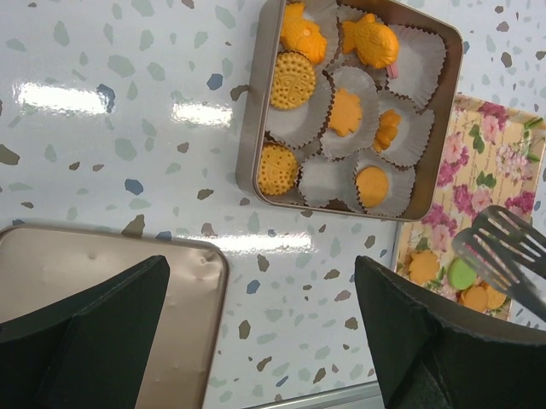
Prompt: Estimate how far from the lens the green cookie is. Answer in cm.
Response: about 41.3 cm

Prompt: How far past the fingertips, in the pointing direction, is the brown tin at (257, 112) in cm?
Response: about 15.3 cm

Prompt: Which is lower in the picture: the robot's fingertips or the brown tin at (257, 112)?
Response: the robot's fingertips

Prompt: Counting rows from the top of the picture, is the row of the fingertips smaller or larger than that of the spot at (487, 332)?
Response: smaller

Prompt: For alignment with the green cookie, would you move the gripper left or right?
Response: right

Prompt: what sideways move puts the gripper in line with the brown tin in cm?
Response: 0.8 cm left

